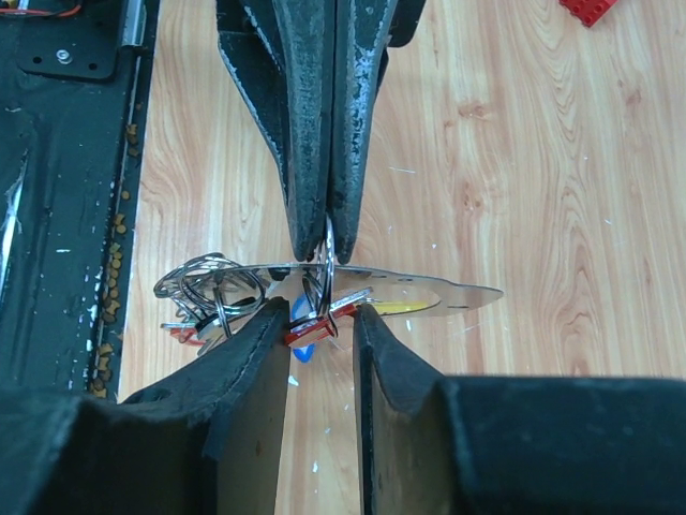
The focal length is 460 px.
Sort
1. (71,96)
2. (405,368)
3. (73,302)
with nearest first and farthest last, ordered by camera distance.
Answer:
(405,368)
(73,302)
(71,96)

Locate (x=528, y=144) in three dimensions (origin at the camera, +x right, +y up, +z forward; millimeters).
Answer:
(173, 105, 428)

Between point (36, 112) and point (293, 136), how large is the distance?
35.1 cm

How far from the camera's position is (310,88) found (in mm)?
87

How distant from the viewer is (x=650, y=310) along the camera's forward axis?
409 millimetres

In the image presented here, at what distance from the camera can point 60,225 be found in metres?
0.332

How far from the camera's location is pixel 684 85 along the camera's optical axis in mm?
484

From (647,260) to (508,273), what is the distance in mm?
143

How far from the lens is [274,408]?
114 millimetres

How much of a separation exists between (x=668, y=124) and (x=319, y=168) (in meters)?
0.517

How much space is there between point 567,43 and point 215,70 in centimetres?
35.2

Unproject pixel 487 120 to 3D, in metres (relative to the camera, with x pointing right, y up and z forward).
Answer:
(0.133, 0.126, 0.425)

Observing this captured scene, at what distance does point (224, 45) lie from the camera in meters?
0.130

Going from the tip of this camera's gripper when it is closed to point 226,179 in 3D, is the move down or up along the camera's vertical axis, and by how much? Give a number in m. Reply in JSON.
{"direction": "up", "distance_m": 0.079}

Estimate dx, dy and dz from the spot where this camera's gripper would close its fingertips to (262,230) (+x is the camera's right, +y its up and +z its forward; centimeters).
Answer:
(-5.6, 3.9, 21.1)

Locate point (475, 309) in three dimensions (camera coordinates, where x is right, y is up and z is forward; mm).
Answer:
(108, -43, 378)

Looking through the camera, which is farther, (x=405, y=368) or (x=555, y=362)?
(x=555, y=362)

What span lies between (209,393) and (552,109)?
459 millimetres

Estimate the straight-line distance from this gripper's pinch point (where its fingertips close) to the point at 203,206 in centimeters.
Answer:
23.8

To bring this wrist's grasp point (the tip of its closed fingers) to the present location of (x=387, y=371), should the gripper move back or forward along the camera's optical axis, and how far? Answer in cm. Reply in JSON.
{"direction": "back", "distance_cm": 6.3}

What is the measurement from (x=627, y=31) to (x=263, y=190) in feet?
1.408

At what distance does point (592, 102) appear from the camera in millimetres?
454

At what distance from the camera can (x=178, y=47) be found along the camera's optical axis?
0.385 meters

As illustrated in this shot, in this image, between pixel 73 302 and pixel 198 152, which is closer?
pixel 73 302

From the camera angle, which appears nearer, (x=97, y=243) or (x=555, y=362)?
(x=97, y=243)

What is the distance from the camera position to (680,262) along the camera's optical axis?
1.405 ft

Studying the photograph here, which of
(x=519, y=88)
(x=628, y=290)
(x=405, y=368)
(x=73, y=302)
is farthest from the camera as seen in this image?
(x=519, y=88)
